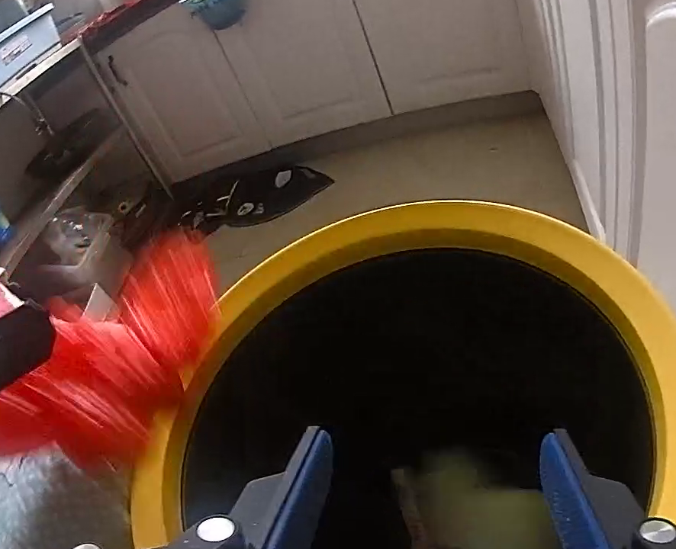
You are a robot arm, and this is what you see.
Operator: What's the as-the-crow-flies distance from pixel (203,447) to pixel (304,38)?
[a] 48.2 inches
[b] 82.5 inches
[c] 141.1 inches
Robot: [a]
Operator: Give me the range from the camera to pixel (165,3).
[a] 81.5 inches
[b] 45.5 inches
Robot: [b]
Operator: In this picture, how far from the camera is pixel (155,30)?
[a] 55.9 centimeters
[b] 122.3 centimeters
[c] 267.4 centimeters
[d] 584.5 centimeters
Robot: [b]
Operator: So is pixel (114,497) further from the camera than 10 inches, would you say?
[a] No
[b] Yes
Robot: [a]
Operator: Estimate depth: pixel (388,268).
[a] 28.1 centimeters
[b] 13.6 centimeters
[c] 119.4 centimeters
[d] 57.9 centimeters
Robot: [a]
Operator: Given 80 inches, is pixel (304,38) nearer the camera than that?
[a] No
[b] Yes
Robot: [b]
